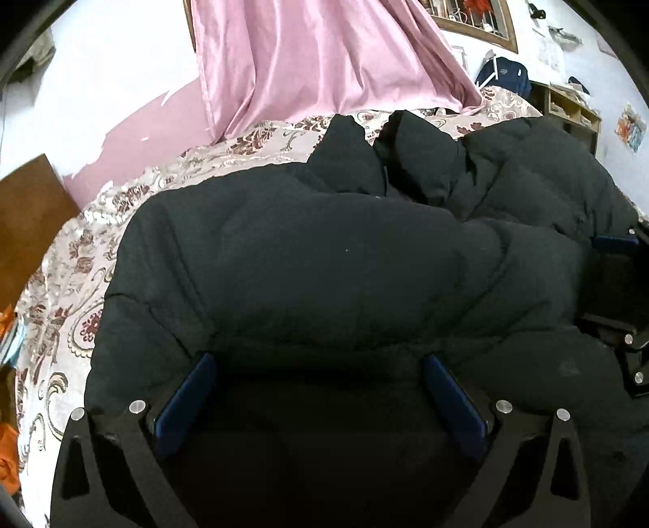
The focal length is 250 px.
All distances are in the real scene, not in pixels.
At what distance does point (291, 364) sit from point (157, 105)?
1.129m

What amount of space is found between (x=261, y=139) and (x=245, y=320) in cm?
58.0

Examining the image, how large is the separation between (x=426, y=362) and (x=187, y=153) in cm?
84.7

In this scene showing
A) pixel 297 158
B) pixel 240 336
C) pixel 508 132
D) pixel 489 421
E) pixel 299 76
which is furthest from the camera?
pixel 299 76

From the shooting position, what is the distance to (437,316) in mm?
106

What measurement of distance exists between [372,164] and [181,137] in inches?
36.50

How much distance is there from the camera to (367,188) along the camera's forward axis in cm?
23.4

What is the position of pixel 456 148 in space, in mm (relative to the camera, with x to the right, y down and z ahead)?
(157, -154, 226)

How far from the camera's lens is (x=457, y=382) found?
0.080m

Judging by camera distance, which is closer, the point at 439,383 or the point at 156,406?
the point at 156,406

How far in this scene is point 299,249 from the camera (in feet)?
0.386

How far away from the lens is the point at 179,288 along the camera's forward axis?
118 millimetres

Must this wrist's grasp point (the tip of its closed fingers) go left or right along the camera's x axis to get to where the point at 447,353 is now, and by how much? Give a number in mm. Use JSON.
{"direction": "right", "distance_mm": 60}

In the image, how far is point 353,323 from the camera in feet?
0.351

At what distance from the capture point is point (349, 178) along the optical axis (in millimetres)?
229

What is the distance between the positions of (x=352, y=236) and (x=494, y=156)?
0.219m

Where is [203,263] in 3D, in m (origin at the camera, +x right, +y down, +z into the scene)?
(-0.061, -0.010, 0.122)

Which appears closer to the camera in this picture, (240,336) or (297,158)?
(240,336)

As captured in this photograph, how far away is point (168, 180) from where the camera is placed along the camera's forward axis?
0.584 metres

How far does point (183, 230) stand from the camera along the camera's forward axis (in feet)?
0.427

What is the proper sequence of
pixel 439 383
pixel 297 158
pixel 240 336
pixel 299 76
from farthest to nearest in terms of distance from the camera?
1. pixel 299 76
2. pixel 297 158
3. pixel 240 336
4. pixel 439 383

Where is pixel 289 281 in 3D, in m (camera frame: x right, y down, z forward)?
(-0.014, -0.001, 0.113)

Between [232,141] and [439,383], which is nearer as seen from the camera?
[439,383]

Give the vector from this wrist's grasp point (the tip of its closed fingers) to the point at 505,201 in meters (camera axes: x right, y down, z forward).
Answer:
(0.168, -0.109, 0.042)

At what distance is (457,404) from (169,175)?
2.651 feet

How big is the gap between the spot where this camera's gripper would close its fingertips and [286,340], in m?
0.026

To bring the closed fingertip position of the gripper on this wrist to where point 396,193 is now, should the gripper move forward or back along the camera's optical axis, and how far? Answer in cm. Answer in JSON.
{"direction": "forward", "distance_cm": 12.5}
